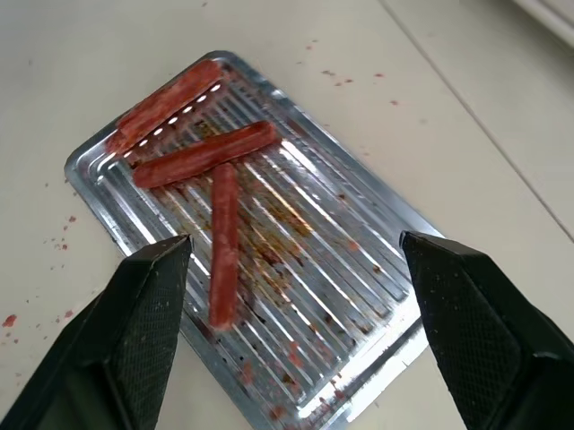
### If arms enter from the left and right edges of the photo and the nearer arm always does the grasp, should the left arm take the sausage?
Yes

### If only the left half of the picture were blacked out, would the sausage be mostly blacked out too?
Yes

